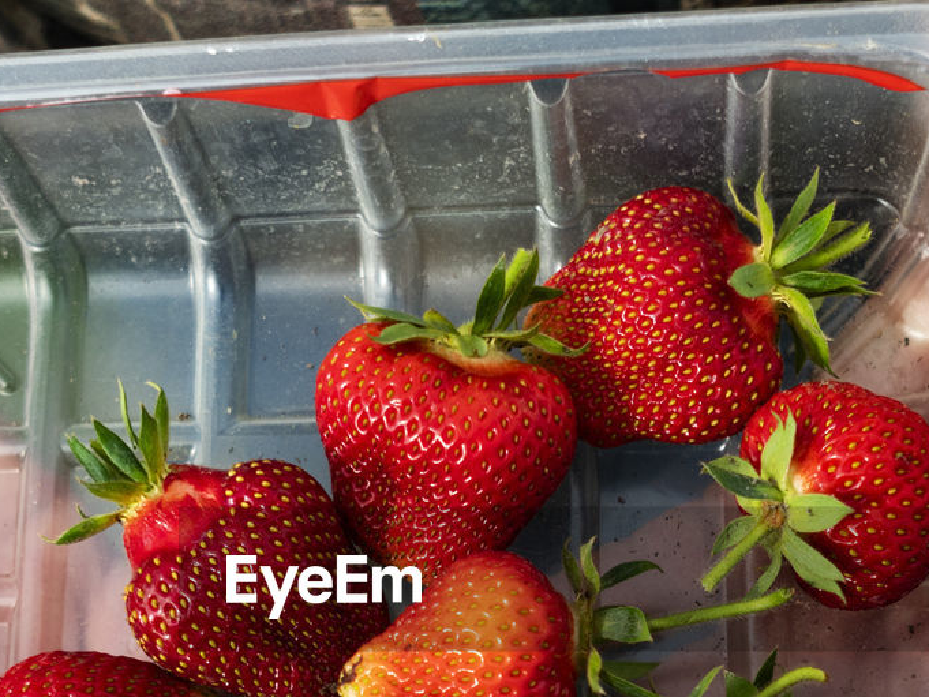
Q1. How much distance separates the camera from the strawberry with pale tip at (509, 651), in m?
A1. 0.289

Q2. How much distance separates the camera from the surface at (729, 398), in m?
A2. 0.309

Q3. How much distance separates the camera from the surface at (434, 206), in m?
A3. 0.344

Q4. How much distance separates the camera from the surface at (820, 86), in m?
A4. 0.314

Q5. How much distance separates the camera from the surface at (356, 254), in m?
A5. 0.352

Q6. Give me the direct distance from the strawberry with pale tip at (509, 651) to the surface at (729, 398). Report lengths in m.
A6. 0.054

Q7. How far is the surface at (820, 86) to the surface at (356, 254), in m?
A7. 0.083

